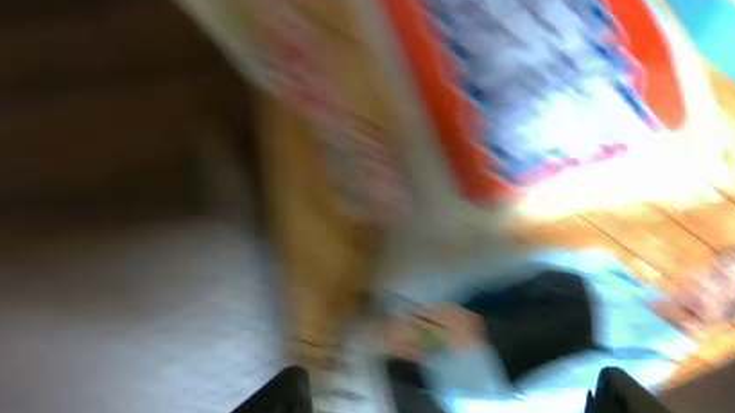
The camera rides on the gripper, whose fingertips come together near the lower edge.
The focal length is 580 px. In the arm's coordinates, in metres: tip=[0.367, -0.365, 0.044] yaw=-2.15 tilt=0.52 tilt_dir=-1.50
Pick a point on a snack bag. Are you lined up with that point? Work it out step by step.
Snack bag: pixel (483, 24)
Going straight down, the gripper lands at: (432, 393)
Gap right in the image ≈ 0.007 m
Gap up in the image ≈ 0.061 m
Image right, in the arm's axes = (cos(yaw), sin(yaw)) = (cos(-2.15), sin(-2.15)) = (-0.547, -0.837)
Image up, in the arm's axes = (-sin(yaw), cos(yaw)) = (0.837, -0.547)
Move = gap right × image right + gap up × image up = 0.007 × (-0.547, -0.837) + 0.061 × (0.837, -0.547) = (0.047, -0.039) m
New position = tip + move = (0.367, -0.365) + (0.047, -0.039) = (0.414, -0.404) m
Distance to move = √(0.047² + (-0.039)²) = 0.061 m
Lined up (within 0.02 m)? 0.061 ≥ 0.02, so no
